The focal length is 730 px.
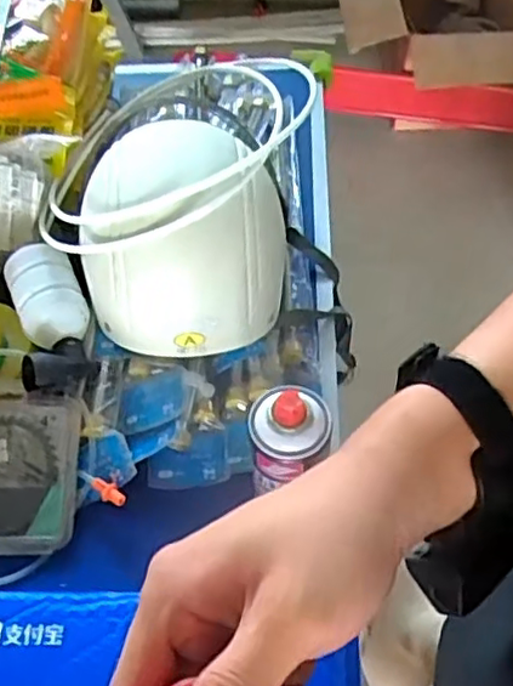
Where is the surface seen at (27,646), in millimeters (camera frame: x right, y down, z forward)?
(-188, 249, 588)

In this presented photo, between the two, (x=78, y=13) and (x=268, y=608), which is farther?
(x=78, y=13)

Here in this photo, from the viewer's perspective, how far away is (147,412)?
71.0 centimetres

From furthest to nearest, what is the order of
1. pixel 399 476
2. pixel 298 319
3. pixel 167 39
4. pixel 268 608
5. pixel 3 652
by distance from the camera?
pixel 167 39, pixel 298 319, pixel 3 652, pixel 399 476, pixel 268 608

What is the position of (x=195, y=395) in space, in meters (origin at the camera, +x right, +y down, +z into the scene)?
(-0.060, 0.052, 0.723)

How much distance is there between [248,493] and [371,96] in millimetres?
1580

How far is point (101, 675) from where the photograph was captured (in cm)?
57.6

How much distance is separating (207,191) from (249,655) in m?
0.49

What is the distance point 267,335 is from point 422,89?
1418 mm

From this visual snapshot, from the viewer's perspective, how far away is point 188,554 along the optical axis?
10.04 inches

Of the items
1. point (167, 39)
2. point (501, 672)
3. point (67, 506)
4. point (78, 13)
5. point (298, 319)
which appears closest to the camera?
point (501, 672)

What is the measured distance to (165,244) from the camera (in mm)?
652

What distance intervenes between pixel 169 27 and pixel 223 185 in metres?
1.83

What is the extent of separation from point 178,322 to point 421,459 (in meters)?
0.44

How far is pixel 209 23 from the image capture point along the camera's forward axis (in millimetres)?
2313

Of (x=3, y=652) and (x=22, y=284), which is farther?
(x=22, y=284)

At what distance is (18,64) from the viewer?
787 millimetres

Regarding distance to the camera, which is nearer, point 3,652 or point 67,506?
point 3,652

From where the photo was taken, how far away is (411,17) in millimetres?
2163

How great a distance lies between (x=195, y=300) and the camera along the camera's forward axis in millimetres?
685

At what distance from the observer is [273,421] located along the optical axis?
1.791 ft

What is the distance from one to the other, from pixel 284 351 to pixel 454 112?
1502 mm

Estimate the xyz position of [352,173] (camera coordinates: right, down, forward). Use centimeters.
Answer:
(26.8, -47.3, 208.7)
